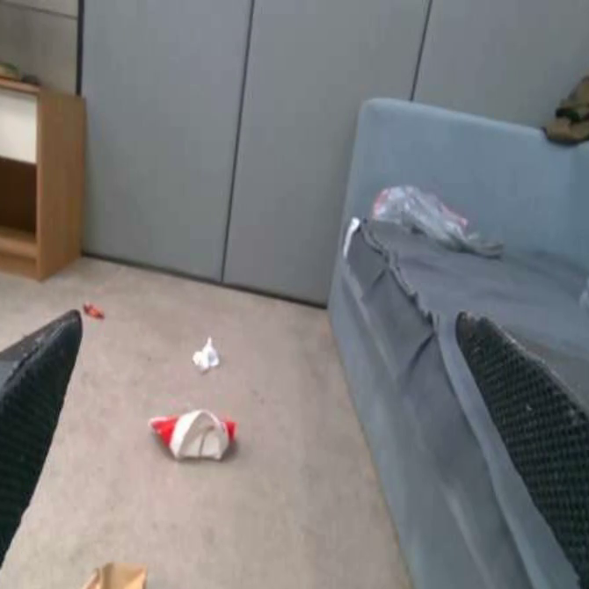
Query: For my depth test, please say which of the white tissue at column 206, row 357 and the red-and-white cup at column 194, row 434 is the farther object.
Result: The white tissue
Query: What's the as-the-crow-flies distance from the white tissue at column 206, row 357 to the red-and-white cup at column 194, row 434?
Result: Approx. 314 millimeters
